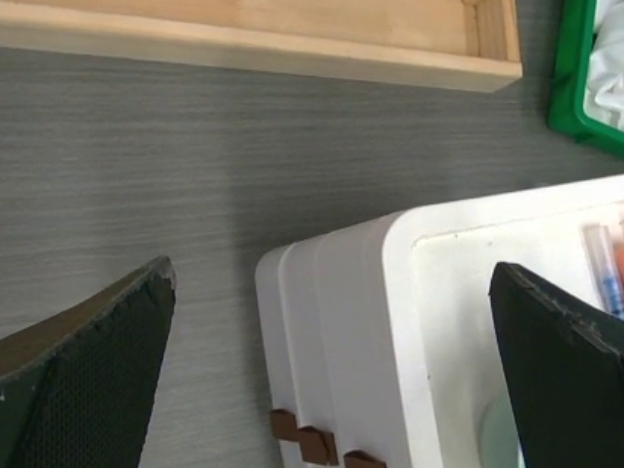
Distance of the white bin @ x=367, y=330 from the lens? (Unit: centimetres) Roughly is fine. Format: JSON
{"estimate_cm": 31}
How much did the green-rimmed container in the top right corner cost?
I can't tell its price from what I see.
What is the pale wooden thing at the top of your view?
It looks like a shallow wooden tray or box with raised edges.
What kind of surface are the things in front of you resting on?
A grey, wood-grained surface.
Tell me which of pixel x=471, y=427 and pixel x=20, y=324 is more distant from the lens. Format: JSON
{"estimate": "pixel x=20, y=324"}
